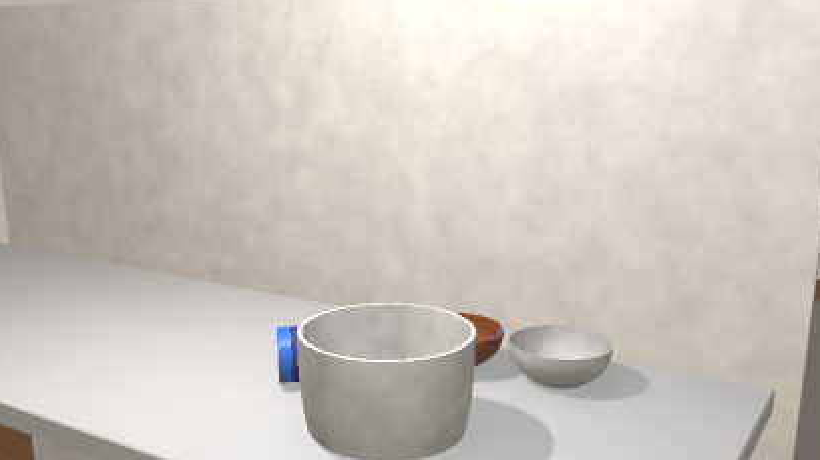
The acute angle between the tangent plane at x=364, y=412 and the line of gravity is 4°.
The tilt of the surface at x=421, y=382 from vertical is 1°.
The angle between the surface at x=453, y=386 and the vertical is 2°.
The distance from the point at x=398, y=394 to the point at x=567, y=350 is 34.8 centimetres.
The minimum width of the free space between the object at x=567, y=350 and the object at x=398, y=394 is 9.4 centimetres.
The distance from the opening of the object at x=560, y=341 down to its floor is 4.0 centimetres.
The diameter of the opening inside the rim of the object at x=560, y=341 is 11.8 centimetres.
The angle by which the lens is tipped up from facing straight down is 78°.
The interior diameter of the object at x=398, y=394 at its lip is 17.4 centimetres.
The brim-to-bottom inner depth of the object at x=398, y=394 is 10.4 centimetres.
